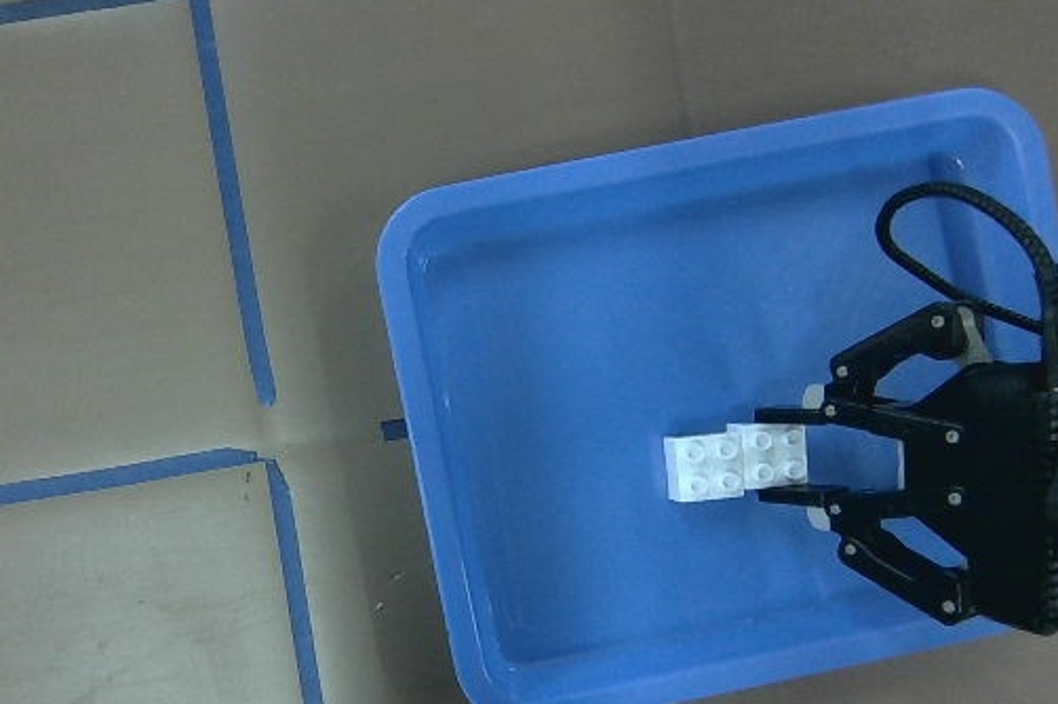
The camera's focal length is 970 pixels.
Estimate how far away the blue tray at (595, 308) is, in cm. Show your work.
Real span ≈ 26.5 cm
Edges: (697, 139), (802, 672)
Span in the image = √((802 - 697)² + (672 - 139)²) = 543 px
Depth = focal length × real span / span in the image = 970 × 26.5 / 543 = 47.3 cm
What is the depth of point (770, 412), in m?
0.477
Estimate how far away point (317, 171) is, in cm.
49.7
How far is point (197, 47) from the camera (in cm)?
49.6
